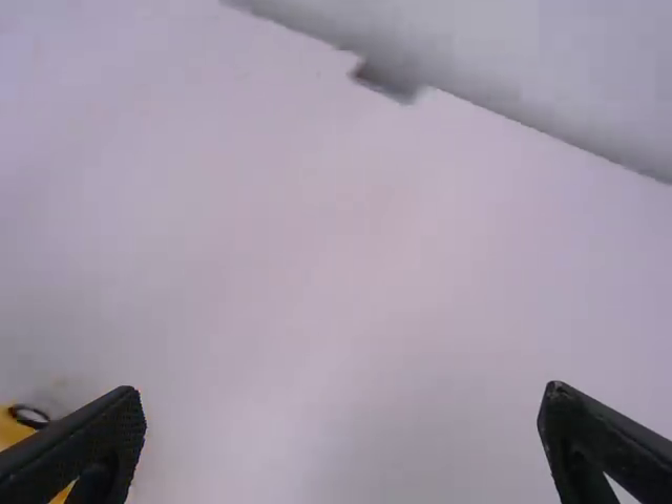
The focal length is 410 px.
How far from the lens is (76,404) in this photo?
0.898ft

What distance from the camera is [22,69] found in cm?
40.7

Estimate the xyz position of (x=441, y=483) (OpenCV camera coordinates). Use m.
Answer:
(0.062, 0.136, 0.244)

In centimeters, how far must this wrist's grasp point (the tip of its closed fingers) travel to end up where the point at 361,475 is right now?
18.2

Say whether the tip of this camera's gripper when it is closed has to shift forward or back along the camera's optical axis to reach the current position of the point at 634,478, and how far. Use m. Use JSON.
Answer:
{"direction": "back", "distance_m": 0.030}

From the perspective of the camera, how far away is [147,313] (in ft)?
0.975

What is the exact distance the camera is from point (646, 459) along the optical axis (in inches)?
2.47

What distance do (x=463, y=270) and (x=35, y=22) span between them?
0.507 metres

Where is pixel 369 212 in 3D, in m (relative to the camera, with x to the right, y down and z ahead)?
(0.025, -0.034, 0.322)

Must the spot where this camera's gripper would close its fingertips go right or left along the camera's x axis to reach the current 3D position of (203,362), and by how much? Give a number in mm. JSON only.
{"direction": "left", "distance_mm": 92}

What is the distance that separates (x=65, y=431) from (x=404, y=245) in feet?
0.854

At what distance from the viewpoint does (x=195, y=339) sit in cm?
28.7

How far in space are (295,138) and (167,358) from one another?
20.4cm

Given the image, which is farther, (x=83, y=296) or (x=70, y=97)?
(x=70, y=97)

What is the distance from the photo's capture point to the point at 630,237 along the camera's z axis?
0.302 m

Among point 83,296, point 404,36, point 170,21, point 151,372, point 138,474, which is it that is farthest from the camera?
point 170,21

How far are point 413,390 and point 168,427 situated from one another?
0.160 m

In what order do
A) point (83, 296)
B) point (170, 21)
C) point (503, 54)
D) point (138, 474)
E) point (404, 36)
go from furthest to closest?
point (170, 21) > point (404, 36) > point (503, 54) > point (83, 296) > point (138, 474)

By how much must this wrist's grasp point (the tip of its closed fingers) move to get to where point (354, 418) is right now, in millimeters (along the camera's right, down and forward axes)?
(10, 68, 167)

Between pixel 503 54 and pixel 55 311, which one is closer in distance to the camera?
pixel 55 311

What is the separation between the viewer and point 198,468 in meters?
0.254

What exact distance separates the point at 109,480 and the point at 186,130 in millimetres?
335

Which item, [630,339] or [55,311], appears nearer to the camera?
[630,339]

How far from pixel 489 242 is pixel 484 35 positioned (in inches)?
6.63

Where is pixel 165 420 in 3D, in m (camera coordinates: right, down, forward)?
(-0.112, 0.107, 0.267)

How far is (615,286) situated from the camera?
0.945 ft

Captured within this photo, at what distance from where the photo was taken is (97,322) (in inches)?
11.66
